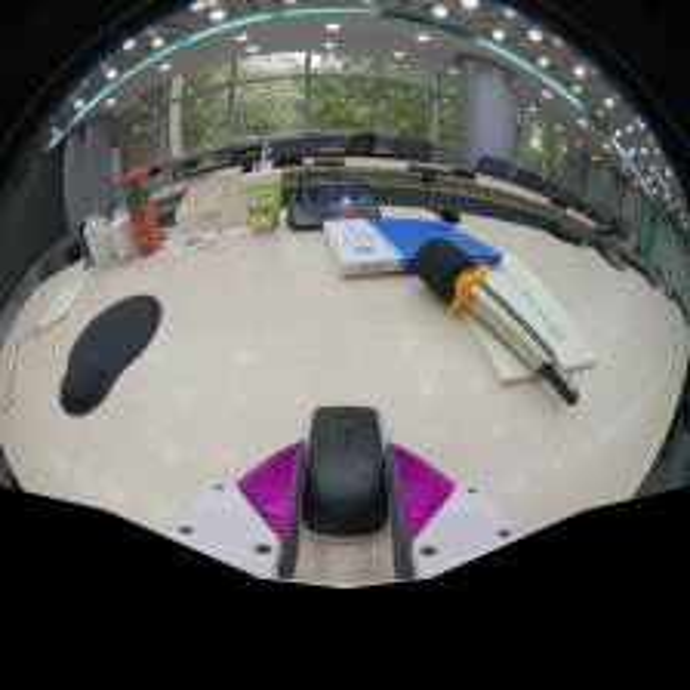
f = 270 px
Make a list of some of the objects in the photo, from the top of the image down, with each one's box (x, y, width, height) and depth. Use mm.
- black office chair: [345, 132, 31, 25], 2215 mm
- black office chair: [391, 136, 40, 27], 2401 mm
- black office chair: [311, 136, 34, 21], 3599 mm
- black office chair: [216, 145, 27, 18], 3105 mm
- black office chair: [474, 157, 37, 25], 2434 mm
- black office chair: [511, 169, 37, 25], 2579 mm
- green and white carton: [237, 169, 46, 65], 435 mm
- white cardboard box: [176, 169, 70, 65], 559 mm
- blue and white book: [323, 219, 179, 58], 409 mm
- microphone with foam cover: [416, 237, 163, 170], 300 mm
- pale green notebook: [465, 253, 133, 129], 381 mm

